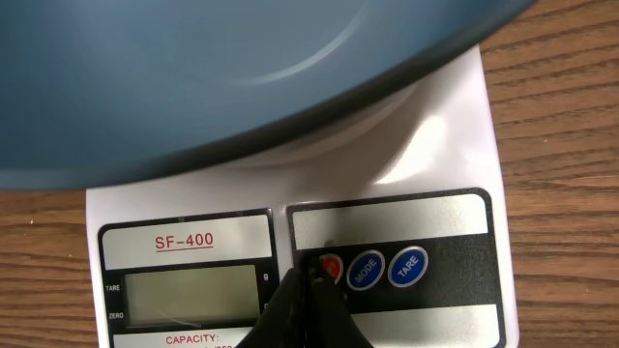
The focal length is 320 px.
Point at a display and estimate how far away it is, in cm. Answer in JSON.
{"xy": [196, 296], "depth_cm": 11.4}
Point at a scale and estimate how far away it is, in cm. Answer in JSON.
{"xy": [374, 196], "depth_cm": 10.8}
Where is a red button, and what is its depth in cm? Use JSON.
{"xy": [330, 259], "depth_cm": 10.9}
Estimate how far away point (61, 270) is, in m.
0.14
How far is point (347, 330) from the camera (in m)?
0.06
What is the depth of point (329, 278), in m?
0.09
